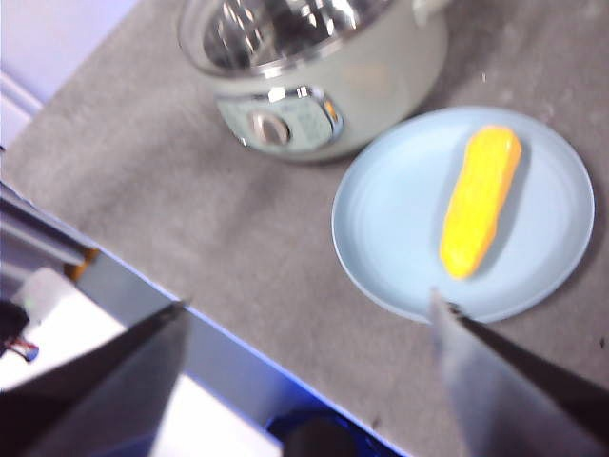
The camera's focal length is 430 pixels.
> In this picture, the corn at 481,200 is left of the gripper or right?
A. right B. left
A
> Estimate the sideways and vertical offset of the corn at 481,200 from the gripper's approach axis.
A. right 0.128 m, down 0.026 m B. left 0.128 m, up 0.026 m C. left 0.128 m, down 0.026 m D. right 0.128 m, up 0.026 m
A
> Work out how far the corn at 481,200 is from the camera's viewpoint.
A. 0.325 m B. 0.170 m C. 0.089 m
A
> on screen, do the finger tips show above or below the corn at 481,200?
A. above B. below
B
